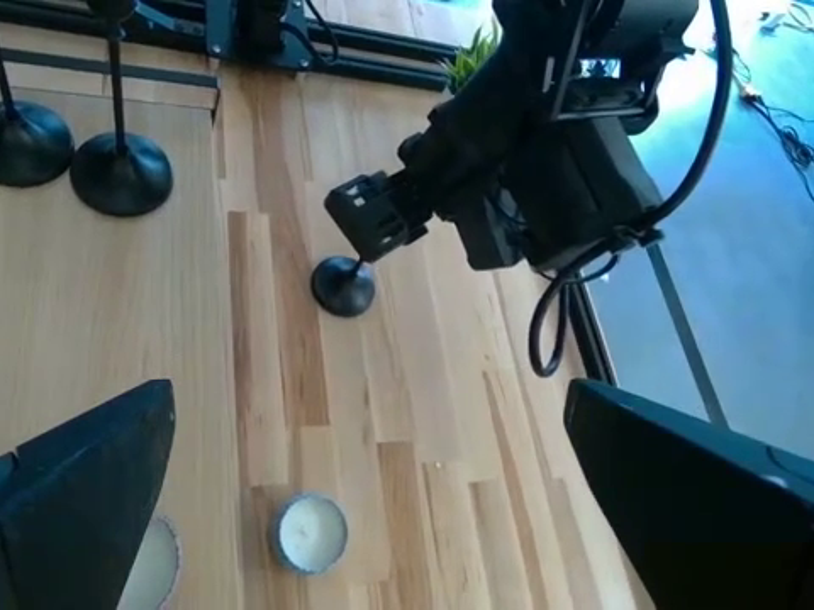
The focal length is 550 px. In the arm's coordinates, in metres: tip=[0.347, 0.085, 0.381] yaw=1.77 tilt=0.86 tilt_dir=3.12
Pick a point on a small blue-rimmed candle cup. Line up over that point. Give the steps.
Small blue-rimmed candle cup: at (309, 527)
Going straight down, the gripper lands at: (223, 536)
Offset right in the picture ≈ 0.069 m
Offset up in the picture ≈ 0.008 m
Picture right, in the arm's axes = (cos(yaw), sin(yaw)) = (cos(1.77), sin(1.77)) = (-0.198, 0.980)
Picture up, in the arm's axes = (-sin(yaw), cos(yaw)) = (-0.980, -0.198)
Move = offset right × picture right + offset up × picture up = 0.069 × (-0.198, 0.980) + 0.008 × (-0.980, -0.198) = (-0.022, 0.066) m
New position = tip + move = (0.347, 0.085) + (-0.022, 0.066) = (0.325, 0.151) m
Distance to move = √((-0.022)² + 0.066²) = 0.070 m
Already lined up (within 0.02 m)? 0.070 ≥ 0.02, so no
